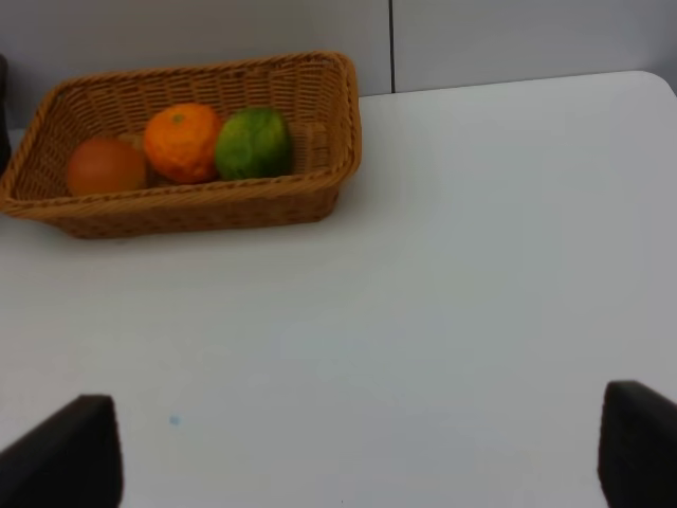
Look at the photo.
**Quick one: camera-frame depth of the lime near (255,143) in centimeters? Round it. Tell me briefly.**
52 centimeters from the camera.

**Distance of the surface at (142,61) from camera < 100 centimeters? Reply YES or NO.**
YES

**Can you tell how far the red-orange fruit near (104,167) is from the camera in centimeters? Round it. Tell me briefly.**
About 52 centimeters.

